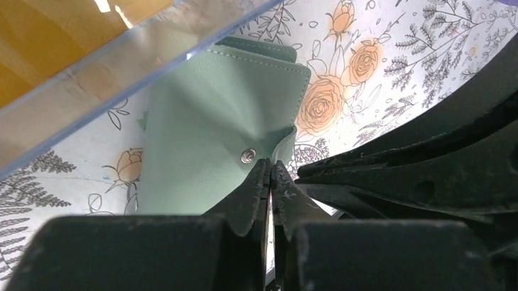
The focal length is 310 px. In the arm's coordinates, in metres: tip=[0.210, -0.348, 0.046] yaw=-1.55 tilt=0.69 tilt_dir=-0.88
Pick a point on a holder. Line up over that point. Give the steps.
Holder: pixel (213, 118)
Where the gripper would land: (250, 148)
Error right in the image ≈ -0.018 m
Error up in the image ≈ 0.021 m
Image right, in the arm's axes = (cos(yaw), sin(yaw)) = (cos(-1.55), sin(-1.55)) = (0.021, -1.000)
Image up, in the arm's axes = (-sin(yaw), cos(yaw)) = (1.000, 0.021)
Move = error right × image right + error up × image up = -0.018 × (0.021, -1.000) + 0.021 × (1.000, 0.021) = (0.021, 0.018) m
Target = tip + move = (0.210, -0.348) + (0.021, 0.018) = (0.231, -0.330) m
Distance to move = √(0.021² + 0.018²) = 0.028 m
Lined up already (within 0.02 m)? 0.028 ≥ 0.02, so no
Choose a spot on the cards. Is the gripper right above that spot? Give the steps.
Cards: pixel (35, 40)
Where the gripper would land: (250, 148)
Error right in the image ≈ -0.078 m
Error up in the image ≈ 0.064 m
Image right, in the arm's axes = (cos(yaw), sin(yaw)) = (cos(-1.55), sin(-1.55)) = (0.021, -1.000)
Image up, in the arm's axes = (-sin(yaw), cos(yaw)) = (1.000, 0.021)
Move = error right × image right + error up × image up = -0.078 × (0.021, -1.000) + 0.064 × (1.000, 0.021) = (0.062, 0.079) m
Target = tip + move = (0.210, -0.348) + (0.062, 0.079) = (0.272, -0.269) m
Distance to move = √(0.062² + 0.079²) = 0.100 m
Lined up (within 0.02 m)? 0.100 ≥ 0.02, so no
